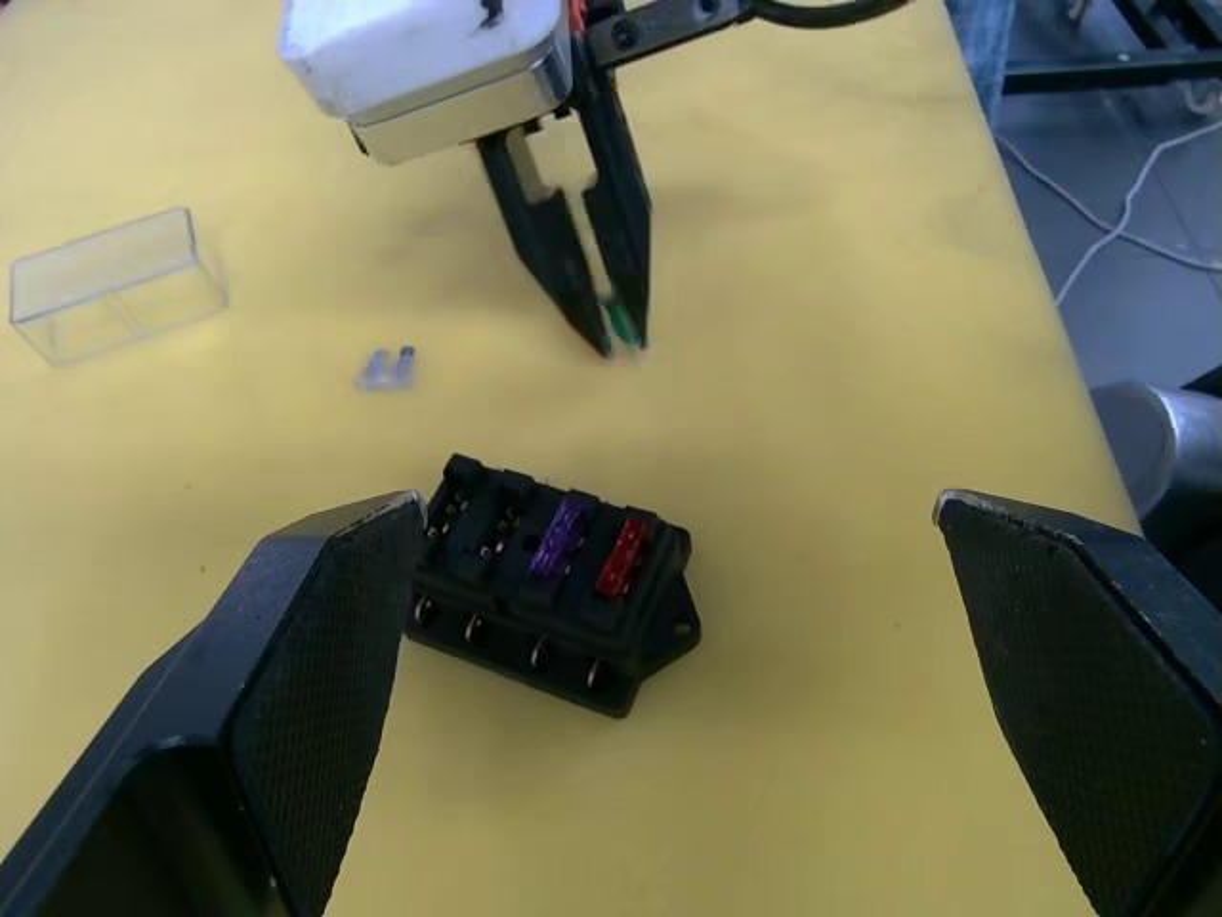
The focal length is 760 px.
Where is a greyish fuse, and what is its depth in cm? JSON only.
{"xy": [388, 369], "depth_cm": 25.6}
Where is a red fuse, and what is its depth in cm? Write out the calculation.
Pixel: (621, 554)
Opposite edges: (607, 596), (637, 518)
Size in the image = √((637 - 607)² + (596 - 518)²) = 84 px
True size ≈ 2.0 cm
Distance = focal length × true size / size in the image = 760 × 2.0 / 84 = 18.1 cm
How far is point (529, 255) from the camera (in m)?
0.228
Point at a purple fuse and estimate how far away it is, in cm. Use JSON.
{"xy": [558, 543], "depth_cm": 17.9}
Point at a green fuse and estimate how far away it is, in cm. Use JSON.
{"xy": [617, 323], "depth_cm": 24.4}
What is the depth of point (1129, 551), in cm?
7.4
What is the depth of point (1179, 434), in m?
0.379
